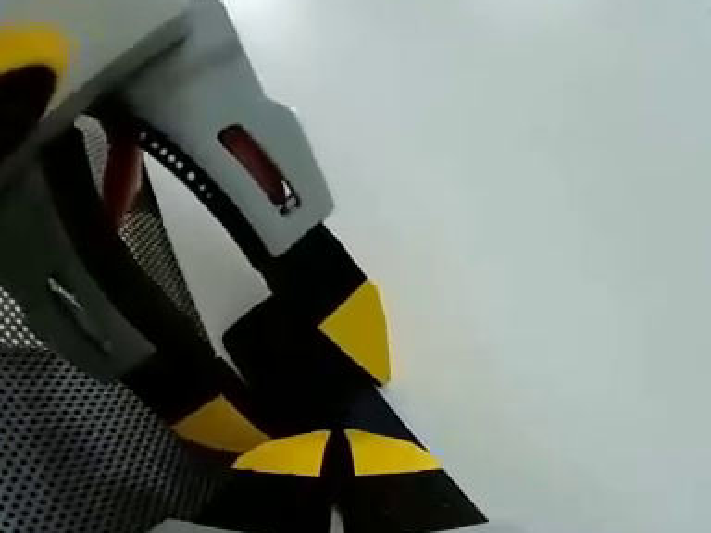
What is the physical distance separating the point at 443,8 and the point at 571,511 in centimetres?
31.9

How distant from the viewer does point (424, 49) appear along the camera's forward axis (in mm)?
224

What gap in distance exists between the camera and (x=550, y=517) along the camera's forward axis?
4.72 inches

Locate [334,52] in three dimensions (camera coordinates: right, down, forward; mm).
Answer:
(-13, -141, 231)

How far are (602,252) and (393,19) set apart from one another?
20.9 cm

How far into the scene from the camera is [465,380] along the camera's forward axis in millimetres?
148

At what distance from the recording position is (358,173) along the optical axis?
19.0 centimetres

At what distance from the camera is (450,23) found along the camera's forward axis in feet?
0.77

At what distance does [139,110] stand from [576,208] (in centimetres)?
18.5

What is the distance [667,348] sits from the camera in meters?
0.14

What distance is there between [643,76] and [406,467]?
11.45 inches

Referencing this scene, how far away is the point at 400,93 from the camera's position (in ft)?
0.69

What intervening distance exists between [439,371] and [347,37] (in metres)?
0.22

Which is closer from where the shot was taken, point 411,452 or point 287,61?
point 411,452

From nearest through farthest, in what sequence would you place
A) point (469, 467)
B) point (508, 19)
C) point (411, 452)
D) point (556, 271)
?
1. point (411, 452)
2. point (469, 467)
3. point (556, 271)
4. point (508, 19)

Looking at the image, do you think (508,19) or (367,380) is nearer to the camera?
(367,380)

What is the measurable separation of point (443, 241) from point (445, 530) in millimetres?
129

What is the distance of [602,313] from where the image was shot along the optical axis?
0.15m

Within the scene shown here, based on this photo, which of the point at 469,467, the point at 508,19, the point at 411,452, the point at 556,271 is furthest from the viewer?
the point at 508,19

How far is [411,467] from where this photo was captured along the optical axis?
8.8cm

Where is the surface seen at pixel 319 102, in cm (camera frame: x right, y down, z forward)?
(-2.0, -9.5, 21.4)

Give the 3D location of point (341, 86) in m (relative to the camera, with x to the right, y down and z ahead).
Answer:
(-0.008, -0.108, 0.217)

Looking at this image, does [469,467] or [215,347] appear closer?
[469,467]
